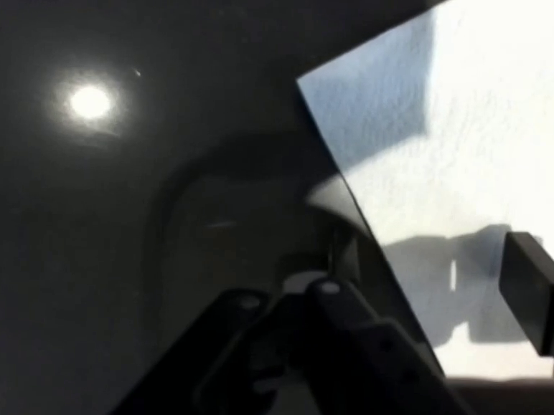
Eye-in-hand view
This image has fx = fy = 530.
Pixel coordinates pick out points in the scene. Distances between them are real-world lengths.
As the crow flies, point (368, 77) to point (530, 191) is 6.6 centimeters.
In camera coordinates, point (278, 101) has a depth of 16.3 centimeters.
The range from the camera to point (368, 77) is 16.1 centimeters.
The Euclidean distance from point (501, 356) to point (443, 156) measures 7.2 centimeters.
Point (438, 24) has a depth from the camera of 15.9 centimeters.
